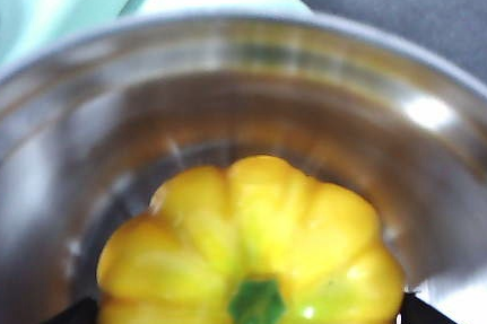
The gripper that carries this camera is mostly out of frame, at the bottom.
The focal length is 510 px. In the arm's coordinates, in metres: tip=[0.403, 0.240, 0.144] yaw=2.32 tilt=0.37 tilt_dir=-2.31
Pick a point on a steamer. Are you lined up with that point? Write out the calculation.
Steamer: pixel (250, 35)
Where the gripper would land: (251, 313)
Gap right in the picture ≈ -0.001 m
Gap up in the picture ≈ 0.060 m
Picture right, in the arm's axes = (cos(yaw), sin(yaw)) = (cos(2.32), sin(2.32)) = (-0.681, 0.732)
Picture up, in the arm's axes = (-sin(yaw), cos(yaw)) = (-0.732, -0.681)
Move = gap right · picture right + gap up · picture up = -0.001 · (-0.681, 0.732) + 0.060 · (-0.732, -0.681) = (-0.043, -0.042) m
Goal = tip + move = (0.403, 0.240) + (-0.043, -0.042) = (0.360, 0.198) m
Length of the move = √((-0.043)² + (-0.042)²) = 0.060 m
Lined up (within 0.02 m)? 0.060 ≥ 0.02, so no
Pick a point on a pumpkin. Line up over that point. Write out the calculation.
Pumpkin: pixel (250, 250)
Where the gripper would land: (251, 313)
Gap right in the picture ≈ -0.001 m
Gap up in the picture ≈ 0.017 m
Picture right, in the arm's axes = (cos(yaw), sin(yaw)) = (cos(2.32), sin(2.32)) = (-0.681, 0.732)
Picture up, in the arm's axes = (-sin(yaw), cos(yaw)) = (-0.732, -0.681)
Move = gap right · picture right + gap up · picture up = -0.001 · (-0.681, 0.732) + 0.017 · (-0.732, -0.681) = (-0.012, -0.012) m
Goal = tip + move = (0.403, 0.240) + (-0.012, -0.012) = (0.391, 0.228) m
Length of the move = √((-0.012)² + (-0.012)²) = 0.017 m
Lined up already (within 0.02 m)? 0.017 < 0.02, so yes
